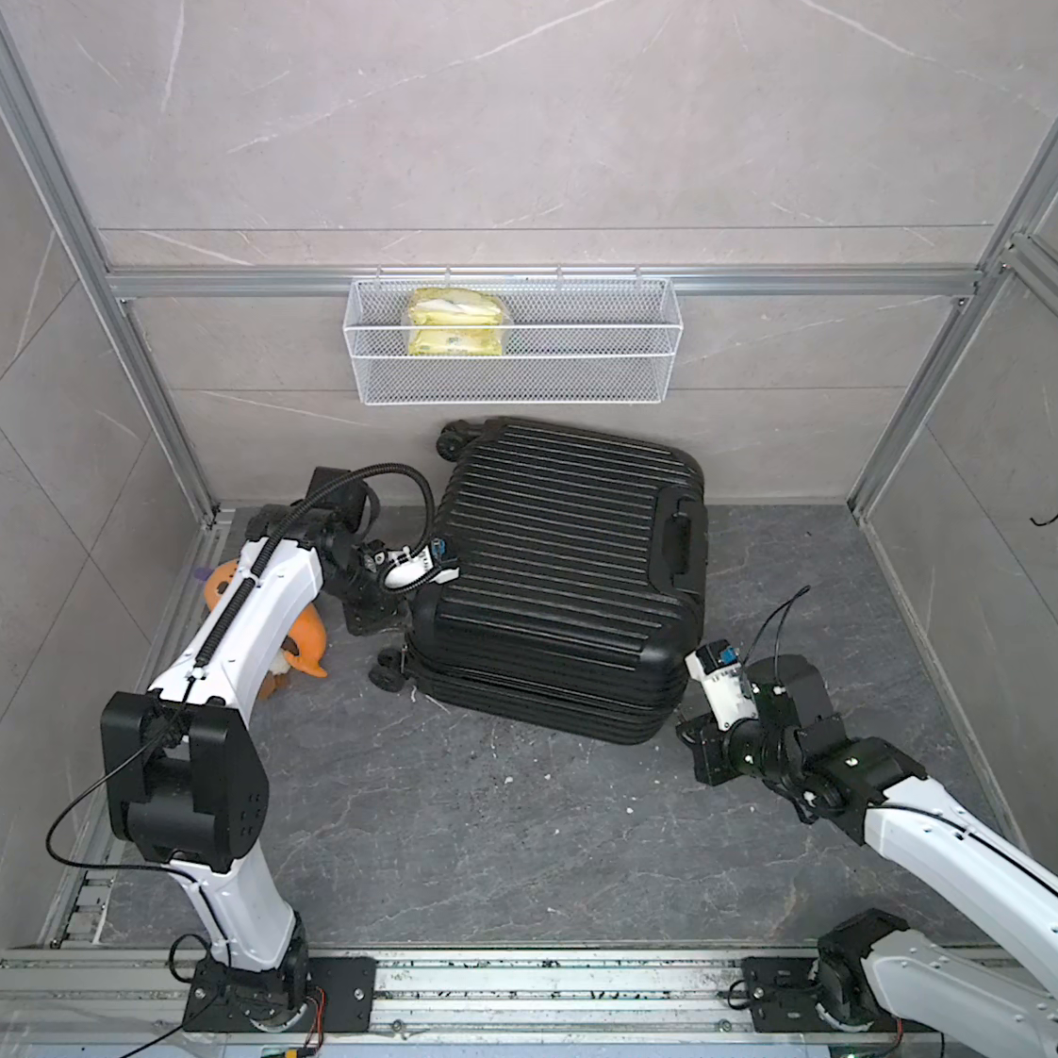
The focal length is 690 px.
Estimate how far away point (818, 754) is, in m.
0.632
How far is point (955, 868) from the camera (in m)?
0.501
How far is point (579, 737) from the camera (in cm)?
93.8
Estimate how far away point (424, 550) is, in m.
0.766
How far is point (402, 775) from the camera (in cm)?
91.9
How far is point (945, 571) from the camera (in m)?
1.098
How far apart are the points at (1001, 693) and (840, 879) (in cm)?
36.5
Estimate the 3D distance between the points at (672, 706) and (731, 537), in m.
0.447
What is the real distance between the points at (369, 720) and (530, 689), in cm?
25.4
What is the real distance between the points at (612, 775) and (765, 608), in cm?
38.8
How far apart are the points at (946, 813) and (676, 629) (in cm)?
32.8
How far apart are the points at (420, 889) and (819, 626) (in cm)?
70.5
